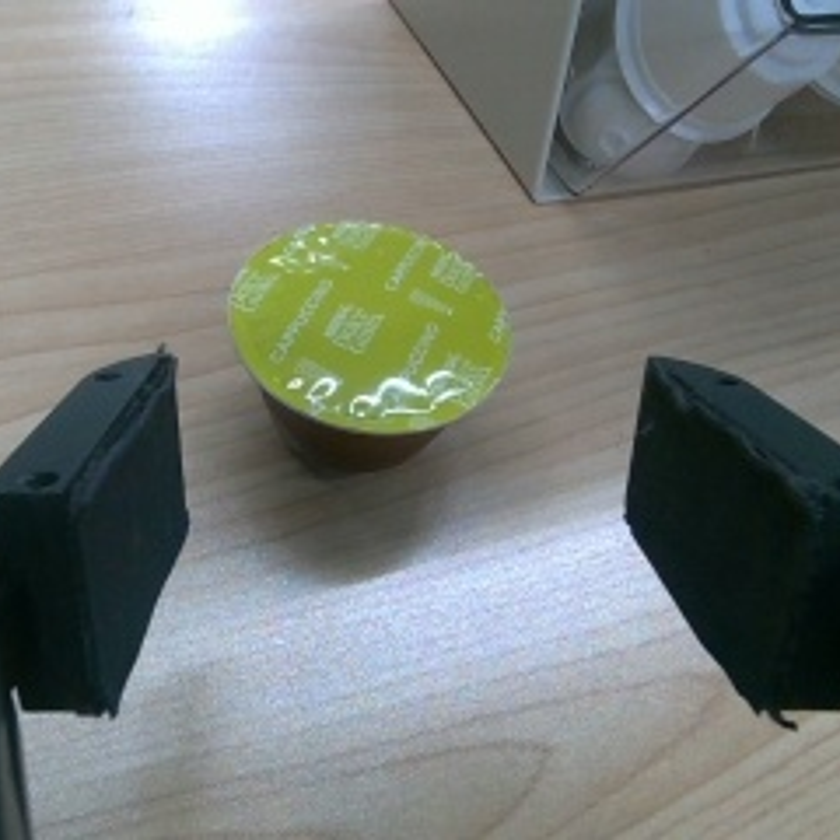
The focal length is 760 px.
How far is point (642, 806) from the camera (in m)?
0.132
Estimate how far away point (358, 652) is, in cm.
14.1
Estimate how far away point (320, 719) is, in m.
0.133
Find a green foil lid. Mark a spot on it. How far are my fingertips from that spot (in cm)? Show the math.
Where the fingertips would meet: pixel (428, 433), depth ≈ 11.2 cm
Green foil lid: pixel (369, 344), depth ≈ 13.7 cm
Forward = object depth − fingertip depth = 13.7 − 11.2 = 2.5 cm
Right of the fingertips ≈ -0.8 cm
Down from the fingertips ≈ -1.6 cm
Straight-line distance = √(forward² + right² + down²) = √(2.5² + (-0.8)² + (-1.6)²) = 3.1 cm
